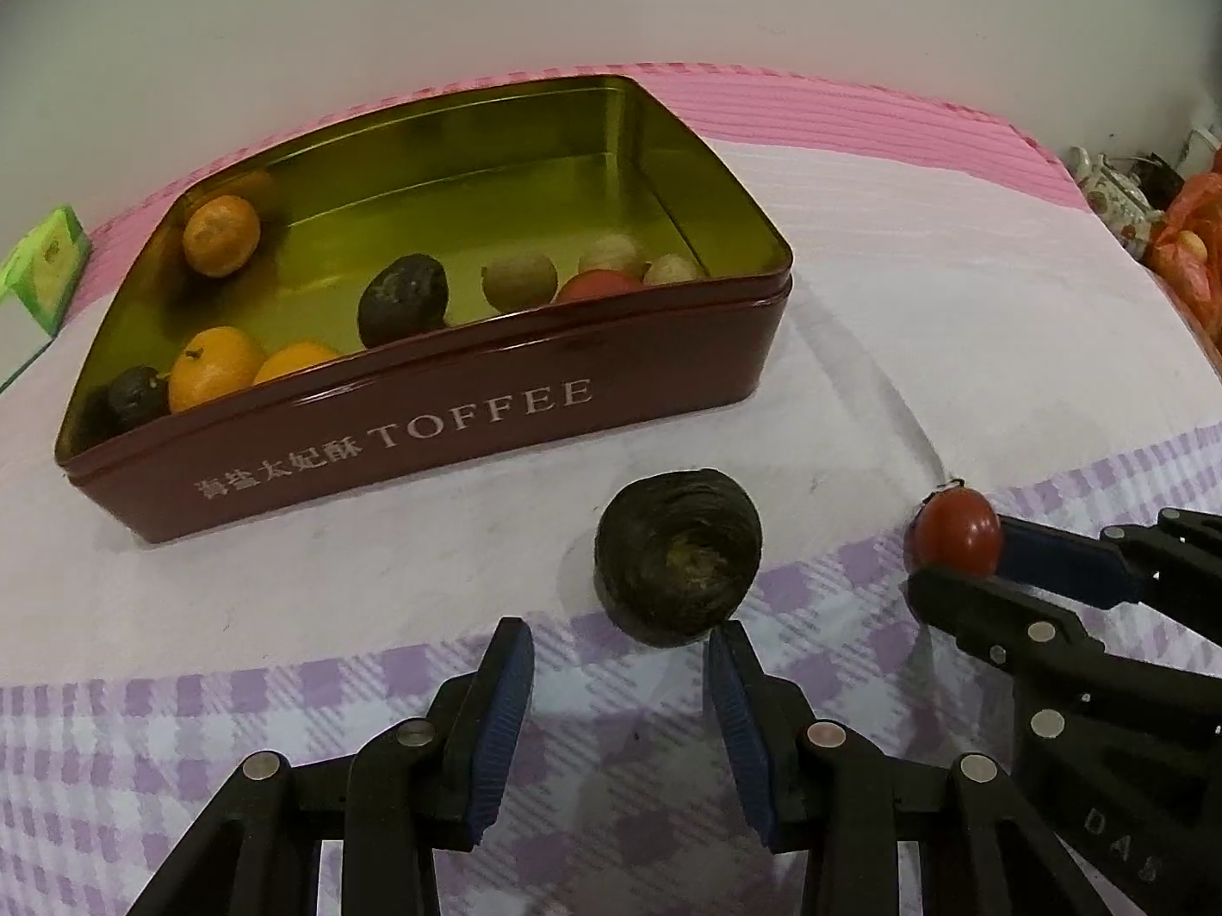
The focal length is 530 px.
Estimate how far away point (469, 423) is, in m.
0.14
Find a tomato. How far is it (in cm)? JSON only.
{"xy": [957, 528], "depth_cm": 12.4}
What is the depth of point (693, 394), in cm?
15.6
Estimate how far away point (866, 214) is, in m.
0.23
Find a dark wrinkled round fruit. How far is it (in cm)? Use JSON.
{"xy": [679, 539], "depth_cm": 11.6}
